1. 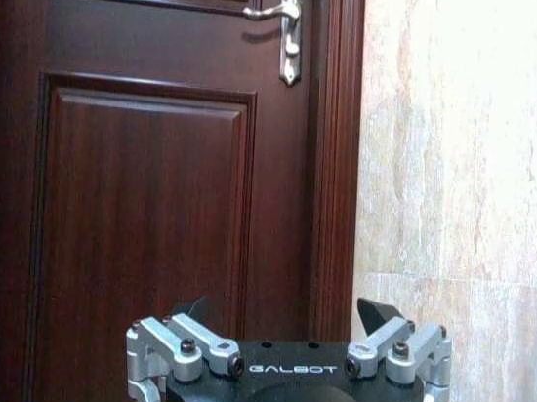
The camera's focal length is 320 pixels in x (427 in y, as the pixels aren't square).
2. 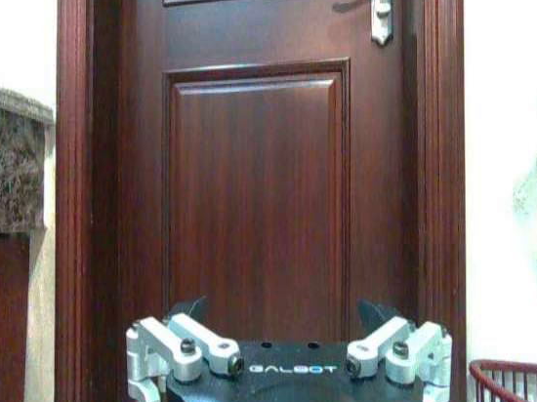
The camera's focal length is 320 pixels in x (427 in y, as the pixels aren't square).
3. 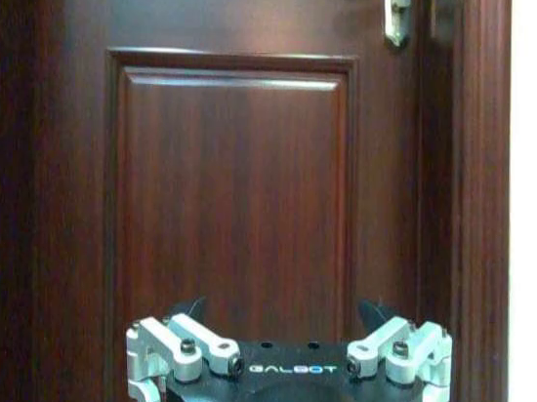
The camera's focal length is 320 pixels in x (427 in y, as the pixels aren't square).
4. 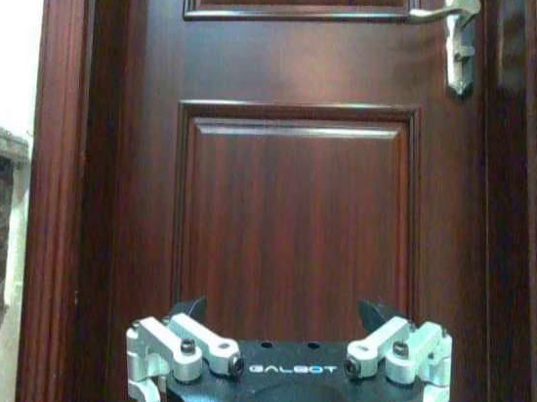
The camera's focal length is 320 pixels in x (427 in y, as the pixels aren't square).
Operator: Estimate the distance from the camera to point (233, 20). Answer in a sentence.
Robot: I'd say 632 millimeters.
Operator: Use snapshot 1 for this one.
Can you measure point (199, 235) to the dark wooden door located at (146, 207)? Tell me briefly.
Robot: approx 123 millimeters
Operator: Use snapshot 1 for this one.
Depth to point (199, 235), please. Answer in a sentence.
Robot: It's about 696 millimeters away.
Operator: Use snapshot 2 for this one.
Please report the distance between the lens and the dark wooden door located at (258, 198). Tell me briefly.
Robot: Roughly 767 millimeters from the viewpoint.
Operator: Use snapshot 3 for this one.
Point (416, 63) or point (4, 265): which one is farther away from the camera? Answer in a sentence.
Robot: Point (416, 63) is farther.
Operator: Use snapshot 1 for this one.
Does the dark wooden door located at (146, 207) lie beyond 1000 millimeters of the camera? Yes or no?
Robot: No
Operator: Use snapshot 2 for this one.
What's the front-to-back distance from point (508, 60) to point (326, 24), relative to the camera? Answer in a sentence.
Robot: I'd say 155 millimeters.
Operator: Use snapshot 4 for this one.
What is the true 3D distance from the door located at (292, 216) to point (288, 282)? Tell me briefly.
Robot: ~93 millimeters
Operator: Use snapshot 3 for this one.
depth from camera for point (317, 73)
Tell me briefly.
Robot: About 593 millimeters from the camera.
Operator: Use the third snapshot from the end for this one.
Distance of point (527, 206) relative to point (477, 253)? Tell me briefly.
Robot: Somewhere around 106 millimeters.
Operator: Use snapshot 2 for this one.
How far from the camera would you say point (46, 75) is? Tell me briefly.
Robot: About 722 millimeters from the camera.
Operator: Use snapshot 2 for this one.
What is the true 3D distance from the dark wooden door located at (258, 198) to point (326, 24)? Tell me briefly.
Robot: Estimated: 348 millimeters.
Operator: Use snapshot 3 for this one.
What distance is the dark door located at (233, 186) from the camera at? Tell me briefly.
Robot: About 585 millimeters from the camera.
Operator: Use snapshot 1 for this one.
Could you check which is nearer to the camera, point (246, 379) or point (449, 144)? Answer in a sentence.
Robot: Point (246, 379) is nearer the lens.
